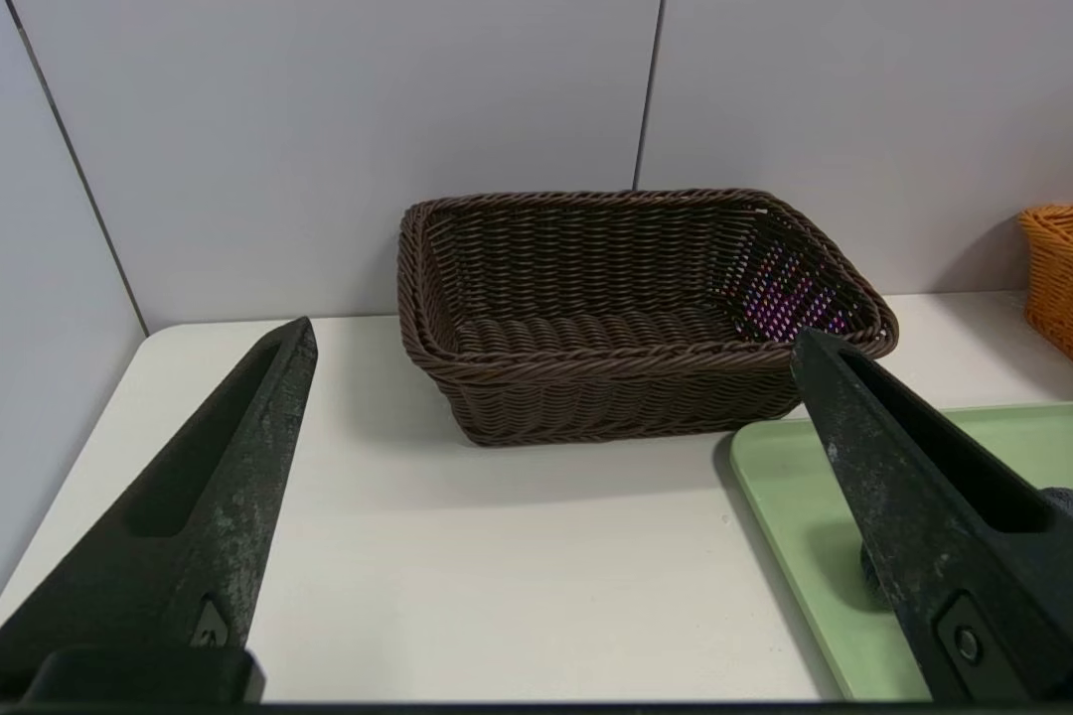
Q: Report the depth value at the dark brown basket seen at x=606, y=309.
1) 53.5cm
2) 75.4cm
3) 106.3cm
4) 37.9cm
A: 1) 53.5cm
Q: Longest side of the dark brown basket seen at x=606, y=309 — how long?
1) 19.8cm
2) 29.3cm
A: 2) 29.3cm
